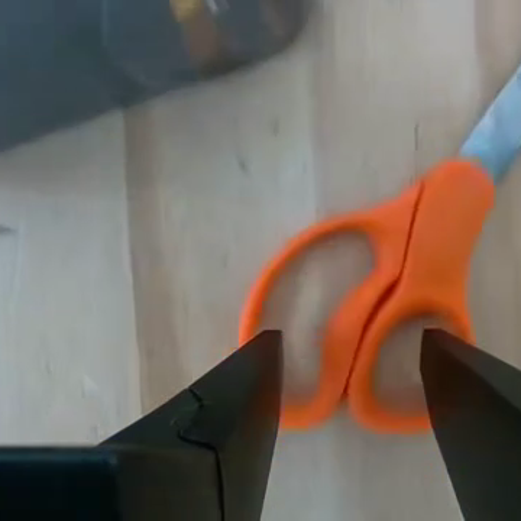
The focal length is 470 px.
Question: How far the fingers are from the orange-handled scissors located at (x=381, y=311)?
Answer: 1.0 cm.

